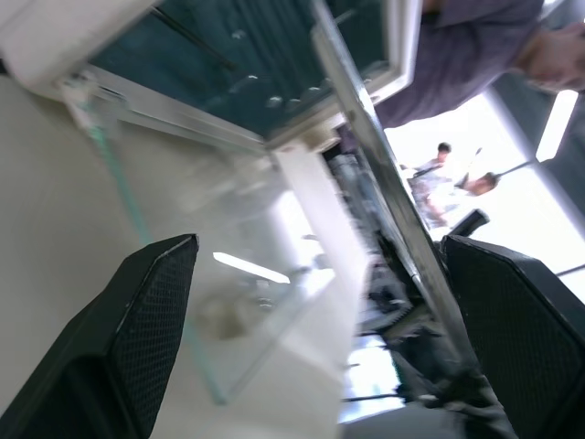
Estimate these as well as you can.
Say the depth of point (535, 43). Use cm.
89.6 cm.
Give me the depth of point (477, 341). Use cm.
8.1 cm.
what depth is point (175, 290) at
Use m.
0.082 m.
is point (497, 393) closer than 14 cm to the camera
Yes.
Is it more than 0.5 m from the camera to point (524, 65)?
Yes.
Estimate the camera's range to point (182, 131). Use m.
0.254 m.
